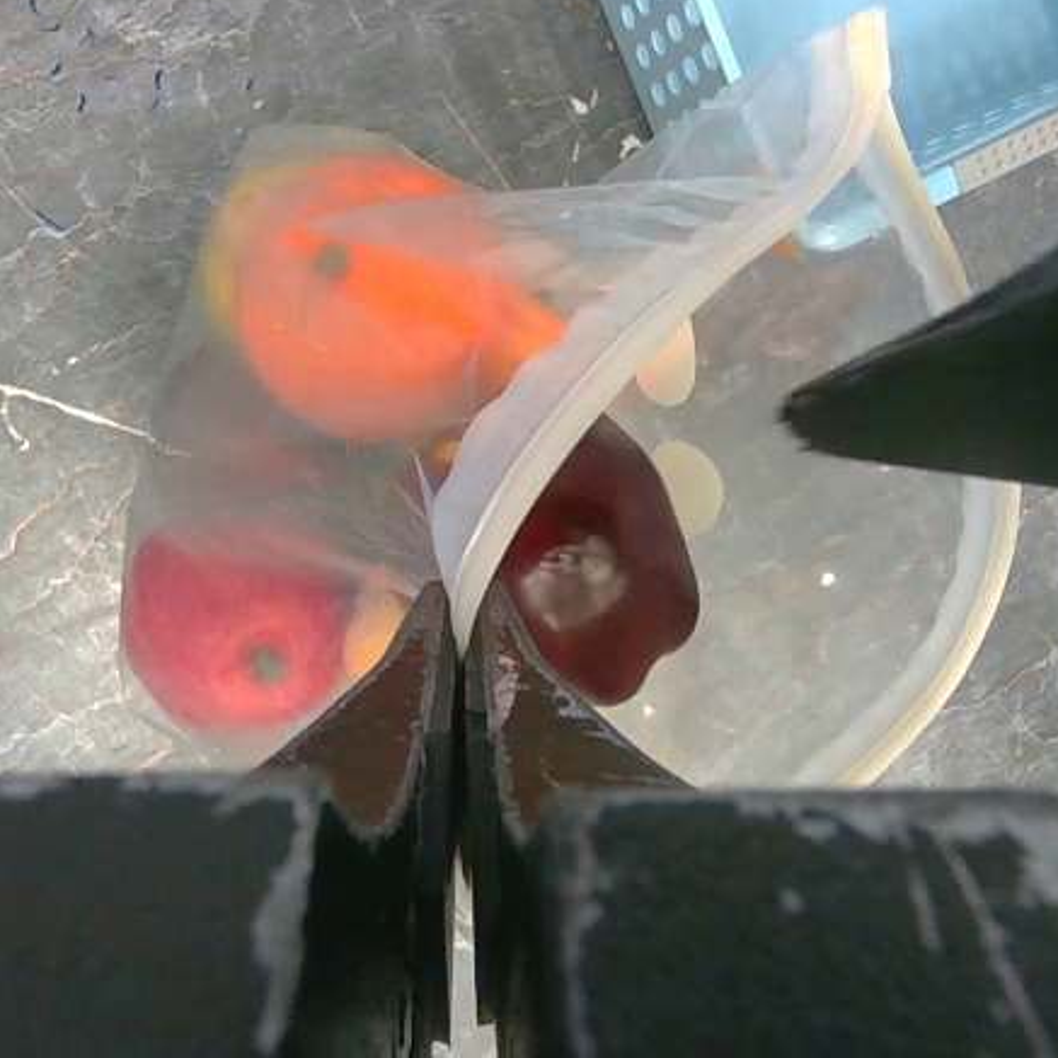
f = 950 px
Can you estimate how wide the red apple near <233, 640> actually is? Roughly is fine.
Answer: Around 0.07 m
Find the depth of the red apple near <233, 640>. Roughly is fine.
Answer: Around 0.29 m
